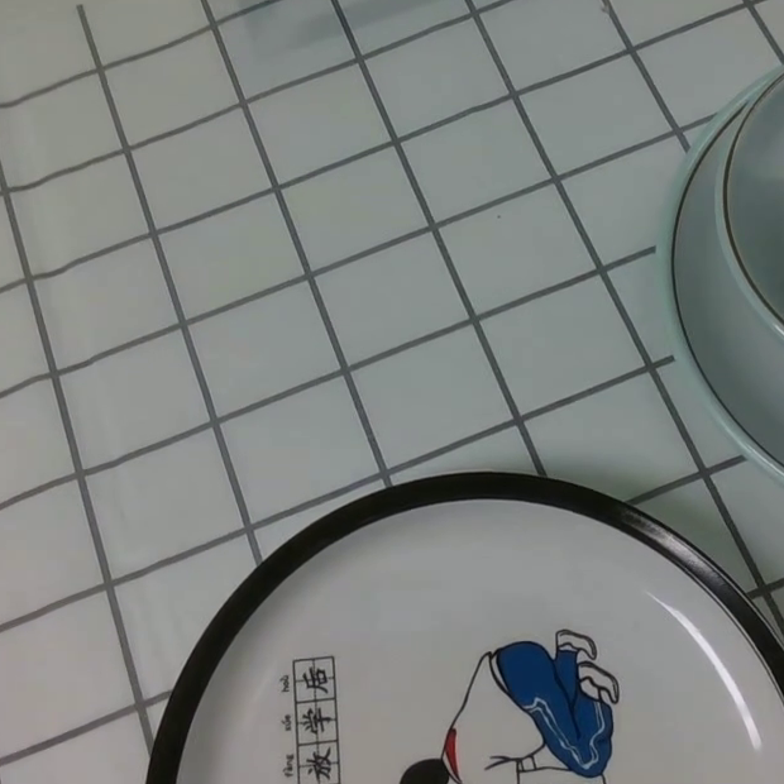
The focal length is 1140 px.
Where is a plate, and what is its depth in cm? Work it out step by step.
Pixel: (487, 639)
Endpoints: (204, 633), (770, 633)
Size in pixels = 770 − 204 = 566 px
Actual size ≈ 16.3 cm
Depth = focal length × actual size / size in pixels = 1140 × 16.3 / 566 = 32.8 cm
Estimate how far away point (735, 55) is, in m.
0.425
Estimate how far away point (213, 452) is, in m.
0.383
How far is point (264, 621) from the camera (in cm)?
34.4
